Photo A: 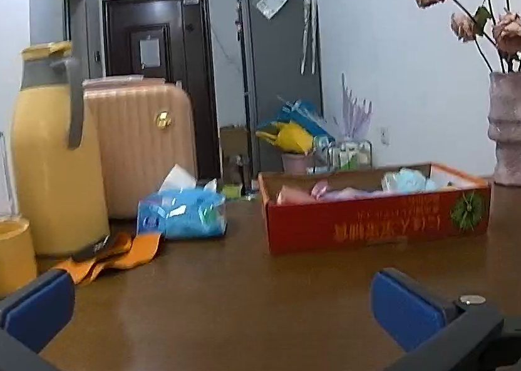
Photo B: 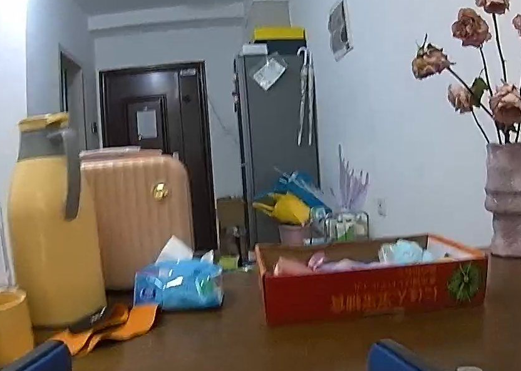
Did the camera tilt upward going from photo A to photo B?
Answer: yes
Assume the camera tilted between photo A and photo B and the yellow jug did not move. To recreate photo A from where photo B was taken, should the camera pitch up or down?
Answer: down
